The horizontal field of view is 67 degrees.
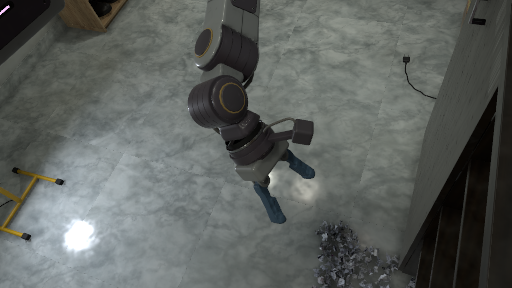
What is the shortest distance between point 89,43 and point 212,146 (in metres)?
1.278

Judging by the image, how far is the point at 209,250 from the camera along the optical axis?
5.508 feet

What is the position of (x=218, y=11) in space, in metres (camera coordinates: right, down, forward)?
(-0.048, -0.170, 0.495)

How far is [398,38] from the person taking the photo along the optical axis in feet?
6.985

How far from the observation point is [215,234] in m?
1.713

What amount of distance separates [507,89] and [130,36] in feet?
7.925

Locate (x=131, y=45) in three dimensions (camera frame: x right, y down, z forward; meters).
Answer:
(-0.804, -0.636, 2.489)

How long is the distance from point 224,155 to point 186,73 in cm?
63.8

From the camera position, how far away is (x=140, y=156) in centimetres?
201.0

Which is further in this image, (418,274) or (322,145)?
(322,145)

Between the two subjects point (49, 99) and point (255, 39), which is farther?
point (49, 99)

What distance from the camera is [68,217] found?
1.891 m

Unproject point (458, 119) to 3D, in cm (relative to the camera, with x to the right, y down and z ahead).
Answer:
(45.7, -5.5, 86.9)

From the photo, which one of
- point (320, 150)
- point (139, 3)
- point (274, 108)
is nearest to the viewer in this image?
point (320, 150)

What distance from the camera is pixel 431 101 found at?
1880 millimetres

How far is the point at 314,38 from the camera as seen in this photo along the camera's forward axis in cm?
224.0

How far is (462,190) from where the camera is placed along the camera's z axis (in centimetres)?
84.7

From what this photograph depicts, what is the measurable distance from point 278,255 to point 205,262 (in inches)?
12.45

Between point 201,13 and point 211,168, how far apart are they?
3.867 feet

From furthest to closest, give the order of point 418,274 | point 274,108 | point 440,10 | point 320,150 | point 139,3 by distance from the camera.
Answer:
point 139,3 → point 440,10 → point 274,108 → point 320,150 → point 418,274

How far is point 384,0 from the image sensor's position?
2.305m

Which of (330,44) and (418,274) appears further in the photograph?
(330,44)

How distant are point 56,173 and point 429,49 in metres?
2.090
